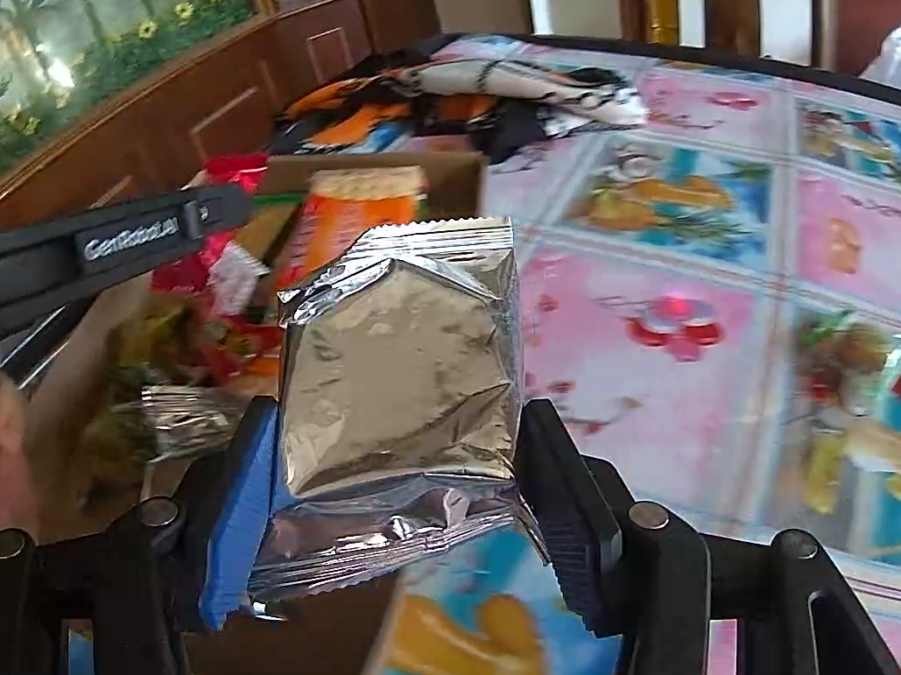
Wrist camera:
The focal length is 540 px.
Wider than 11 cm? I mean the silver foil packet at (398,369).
No.

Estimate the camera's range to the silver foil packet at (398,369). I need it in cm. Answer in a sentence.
From where the picture was taken, the silver foil packet at (398,369) is about 11.9 cm away.

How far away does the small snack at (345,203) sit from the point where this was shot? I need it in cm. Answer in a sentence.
The estimated depth of the small snack at (345,203) from the camera is 26.6 cm.

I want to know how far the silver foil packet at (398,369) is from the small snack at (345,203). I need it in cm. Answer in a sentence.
Measured point to point, the silver foil packet at (398,369) and the small snack at (345,203) are 15.9 cm apart.

